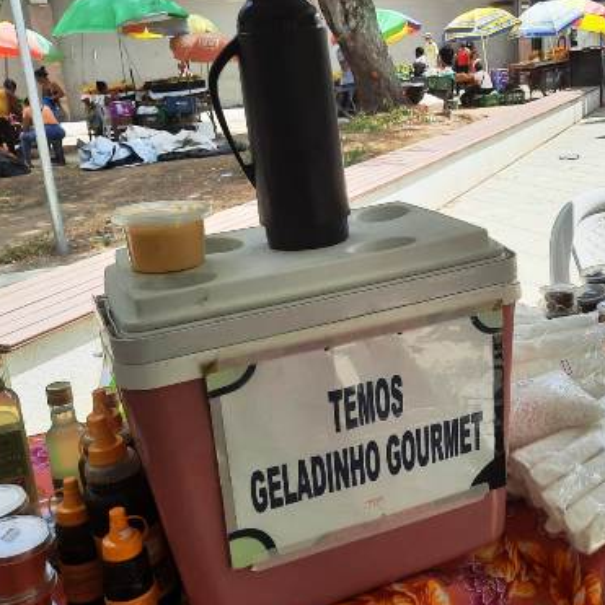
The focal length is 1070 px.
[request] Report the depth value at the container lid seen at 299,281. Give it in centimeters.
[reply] The z-distance from the camera to the container lid seen at 299,281 is 99.2 centimeters.
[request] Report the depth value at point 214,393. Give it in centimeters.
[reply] The z-distance from the camera to point 214,393 is 97.0 centimeters.
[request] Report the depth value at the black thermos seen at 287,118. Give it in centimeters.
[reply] The z-distance from the camera to the black thermos seen at 287,118 is 104.5 centimeters.
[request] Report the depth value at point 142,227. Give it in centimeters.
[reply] The z-distance from the camera to point 142,227 is 102.2 centimeters.
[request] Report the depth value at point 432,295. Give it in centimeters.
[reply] The z-distance from the camera to point 432,295 is 103.0 centimeters.
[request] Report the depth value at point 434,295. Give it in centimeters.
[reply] The z-distance from the camera to point 434,295 is 103.1 centimeters.
